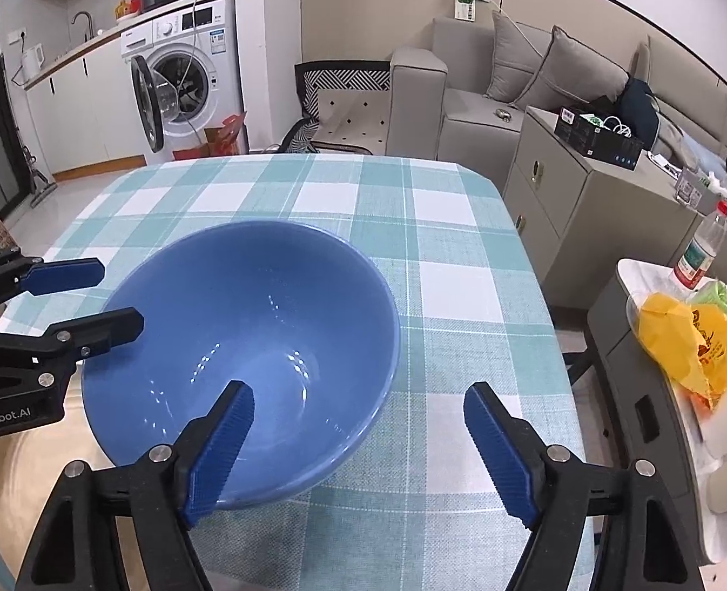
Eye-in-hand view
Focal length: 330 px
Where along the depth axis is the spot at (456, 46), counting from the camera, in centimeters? 124.6 cm
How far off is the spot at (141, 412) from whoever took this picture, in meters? 0.137 m
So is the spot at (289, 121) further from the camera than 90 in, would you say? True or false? false
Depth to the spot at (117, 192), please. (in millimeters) 455 mm
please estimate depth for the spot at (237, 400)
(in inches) 3.7 in
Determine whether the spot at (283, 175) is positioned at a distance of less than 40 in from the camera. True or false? true
